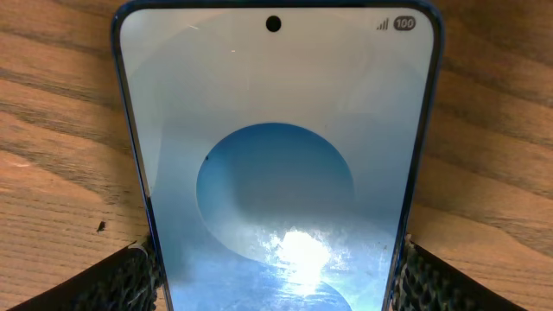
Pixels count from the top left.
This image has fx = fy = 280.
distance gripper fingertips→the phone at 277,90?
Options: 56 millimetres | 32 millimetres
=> 56 millimetres
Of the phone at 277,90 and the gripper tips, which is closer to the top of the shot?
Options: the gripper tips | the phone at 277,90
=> the phone at 277,90
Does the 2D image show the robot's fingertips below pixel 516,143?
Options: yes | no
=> yes
